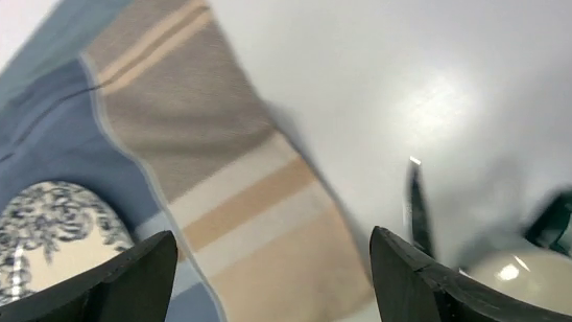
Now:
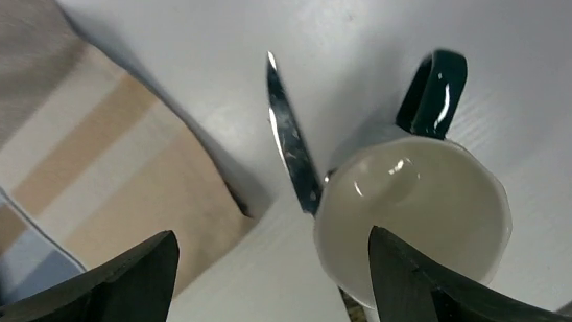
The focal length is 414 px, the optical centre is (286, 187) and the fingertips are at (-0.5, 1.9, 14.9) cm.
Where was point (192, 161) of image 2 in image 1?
[333, 233]
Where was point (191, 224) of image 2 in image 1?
[321, 285]
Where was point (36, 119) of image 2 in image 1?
[218, 177]
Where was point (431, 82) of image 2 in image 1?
[560, 209]
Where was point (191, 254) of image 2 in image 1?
[316, 310]
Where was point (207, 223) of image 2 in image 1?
[335, 286]
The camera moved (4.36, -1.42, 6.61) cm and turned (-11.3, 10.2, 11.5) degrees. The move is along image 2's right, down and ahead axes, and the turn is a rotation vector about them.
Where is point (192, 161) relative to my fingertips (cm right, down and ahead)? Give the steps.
Same point in image 1: (333, 233)
Lens distortion: small
With the camera's turn undone = (333, 233) rotated by (11.3, -10.2, -11.5) degrees = (259, 149)
Parallax in x = 259 - 192 = 67 px
Pixels from centre = 259 - 286 = -27 px
Depth = (focal length · move right - pixels from centre · move ahead) / parallax = (414 · 4.36 - (-27) · 6.61) / 67 = (1805.04 - (-178.47)) / 67 = 1983.51 / 67 = 29.6 cm
Right of the camera = (x - centre x) · depth / focal length = (192 - 286) · 29.6 / 414 = -6.7 cm
Down from the camera = (y - centre y) · depth / focal length = (161 - 187) · 29.6 / 414 = -1.9 cm
Offset = (right, down, depth) - fingertips = (-6.7, -1.9, 29.6) - (-0.5, 1.9, 14.9) = (-6.2, -3.8, 14.7) cm
If I closed now, would that point be between the fingertips? no
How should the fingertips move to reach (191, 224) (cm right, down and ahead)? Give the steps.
Same point in image 1: (321, 285)
Lens distortion: small
With the camera's turn undone = (321, 285) rotated by (11.3, -10.2, -11.5) degrees = (258, 200)
Parallax in x = 258 - 191 = 67 px
Pixels from centre = 258 - 286 = -28 px
Depth = (focal length · move right - pixels from centre · move ahead) / parallax = (414 · 4.36 - (-28) · 6.61) / 67 = (1805.04 - (-185.08)) / 67 = 1990.12 / 67 = 29.7 cm
Right of the camera = (x - centre x) · depth / focal length = (191 - 286) · 29.7 / 414 = -6.8 cm
Down from the camera = (y - centre y) · depth / focal length = (224 - 187) · 29.7 / 414 = 2.7 cm
Offset = (right, down, depth) - fingertips = (-6.8, 2.7, 29.7) - (-0.5, 1.9, 14.9) = (-6.3, 0.8, 14.8) cm
If I closed now, would that point be between the fingertips? no
